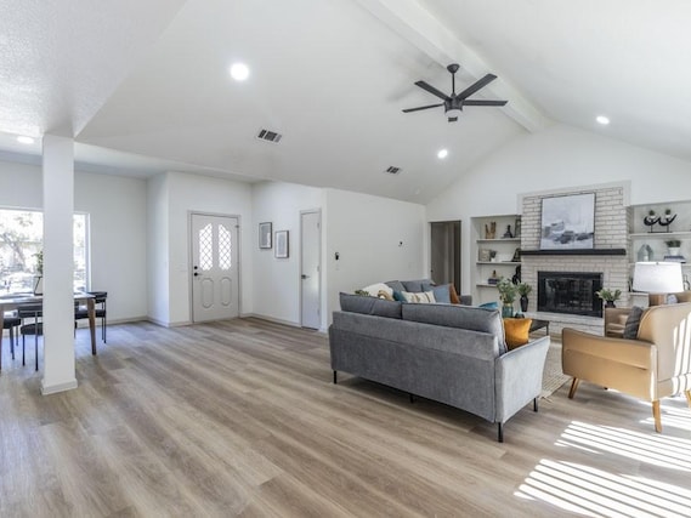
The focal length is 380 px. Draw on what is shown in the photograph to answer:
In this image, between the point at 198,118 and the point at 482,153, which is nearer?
the point at 198,118

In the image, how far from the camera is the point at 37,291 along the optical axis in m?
4.92

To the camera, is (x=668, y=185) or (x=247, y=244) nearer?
(x=668, y=185)

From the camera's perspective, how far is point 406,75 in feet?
14.0

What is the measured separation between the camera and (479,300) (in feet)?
24.7

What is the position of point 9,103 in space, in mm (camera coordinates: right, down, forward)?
(-2509, -1162, 2904)

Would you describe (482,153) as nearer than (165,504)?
No

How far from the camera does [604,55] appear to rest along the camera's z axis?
299 centimetres

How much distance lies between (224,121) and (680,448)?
16.2 feet

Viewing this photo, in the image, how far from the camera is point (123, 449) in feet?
8.58

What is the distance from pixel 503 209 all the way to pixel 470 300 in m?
2.12

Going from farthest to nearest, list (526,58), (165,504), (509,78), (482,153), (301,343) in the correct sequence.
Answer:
(482,153), (301,343), (509,78), (526,58), (165,504)

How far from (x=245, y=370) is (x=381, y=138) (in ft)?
11.8

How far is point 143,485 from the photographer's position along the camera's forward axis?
86.5 inches

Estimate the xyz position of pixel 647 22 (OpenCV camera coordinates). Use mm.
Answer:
(1936, -1515, 2327)

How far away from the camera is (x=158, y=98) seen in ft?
12.1

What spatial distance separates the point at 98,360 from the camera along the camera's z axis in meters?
4.79

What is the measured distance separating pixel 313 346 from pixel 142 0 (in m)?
4.40

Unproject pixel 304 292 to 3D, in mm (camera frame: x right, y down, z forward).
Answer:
(-730, 609, 6756)

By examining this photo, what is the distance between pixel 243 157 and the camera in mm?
5036

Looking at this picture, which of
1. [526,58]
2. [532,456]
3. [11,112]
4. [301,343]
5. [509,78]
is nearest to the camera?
[532,456]

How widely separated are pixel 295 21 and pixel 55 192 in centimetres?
276

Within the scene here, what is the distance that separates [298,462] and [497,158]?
6.44m
